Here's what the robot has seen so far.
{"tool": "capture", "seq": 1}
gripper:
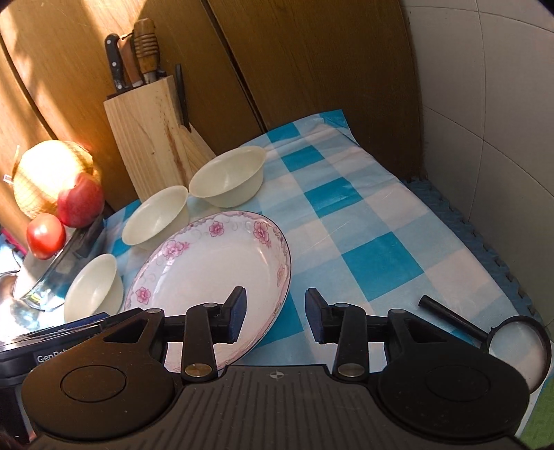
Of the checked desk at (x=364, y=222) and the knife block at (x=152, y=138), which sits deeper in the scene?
the knife block
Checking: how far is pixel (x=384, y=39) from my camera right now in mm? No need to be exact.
378 mm
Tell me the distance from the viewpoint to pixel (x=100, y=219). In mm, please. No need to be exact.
332 mm
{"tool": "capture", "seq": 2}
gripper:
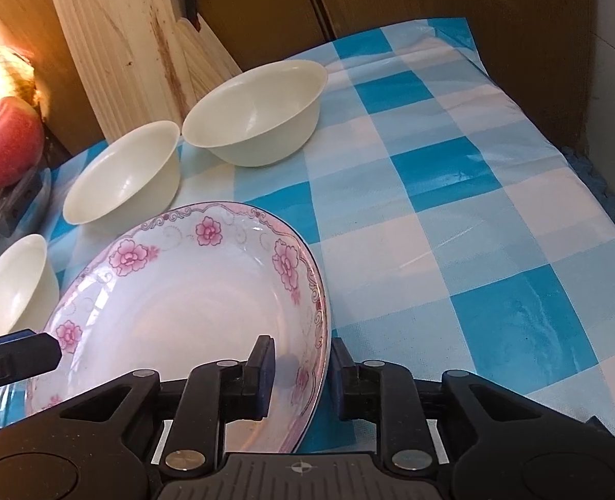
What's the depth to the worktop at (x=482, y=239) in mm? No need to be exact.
185 mm
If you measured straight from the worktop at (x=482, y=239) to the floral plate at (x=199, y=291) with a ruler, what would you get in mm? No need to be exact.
148 mm
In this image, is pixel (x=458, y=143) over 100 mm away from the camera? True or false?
true
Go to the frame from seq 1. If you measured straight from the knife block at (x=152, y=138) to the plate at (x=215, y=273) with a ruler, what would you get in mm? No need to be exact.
252 mm
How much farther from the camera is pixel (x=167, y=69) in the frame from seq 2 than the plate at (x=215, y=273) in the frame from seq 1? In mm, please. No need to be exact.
51 mm
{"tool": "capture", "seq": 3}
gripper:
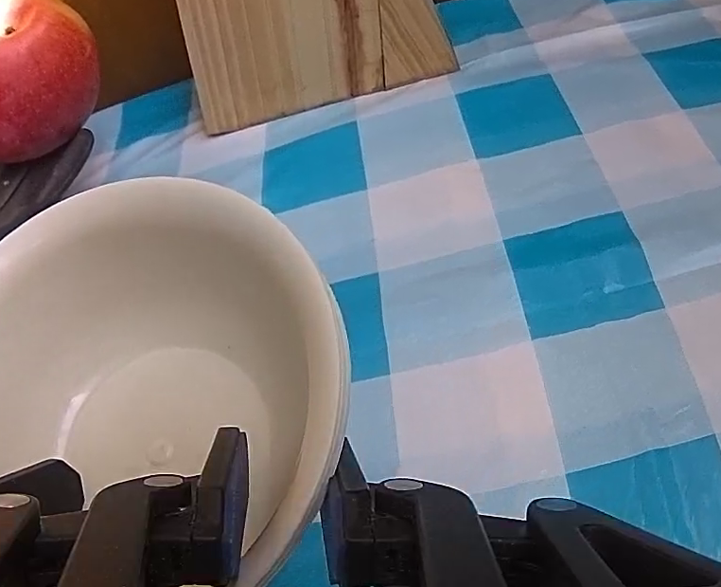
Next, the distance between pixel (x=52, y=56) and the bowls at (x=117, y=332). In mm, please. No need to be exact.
182 mm
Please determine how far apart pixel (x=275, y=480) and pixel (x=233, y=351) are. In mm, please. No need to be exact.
35 mm
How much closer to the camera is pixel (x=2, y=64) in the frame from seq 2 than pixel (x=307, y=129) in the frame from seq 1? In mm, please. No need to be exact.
176 mm
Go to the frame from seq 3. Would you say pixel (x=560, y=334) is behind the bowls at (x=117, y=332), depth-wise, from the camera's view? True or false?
true
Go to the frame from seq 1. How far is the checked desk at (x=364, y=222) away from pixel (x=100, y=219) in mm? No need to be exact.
368 mm
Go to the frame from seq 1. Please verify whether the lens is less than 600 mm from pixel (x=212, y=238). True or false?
true
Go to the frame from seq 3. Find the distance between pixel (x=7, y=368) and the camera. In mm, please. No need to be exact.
161 mm
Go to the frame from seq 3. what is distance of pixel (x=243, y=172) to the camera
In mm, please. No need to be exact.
389 mm
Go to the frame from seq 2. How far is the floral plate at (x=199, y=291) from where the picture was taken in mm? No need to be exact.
191 mm
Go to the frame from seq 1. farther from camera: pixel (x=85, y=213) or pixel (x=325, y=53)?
pixel (x=325, y=53)
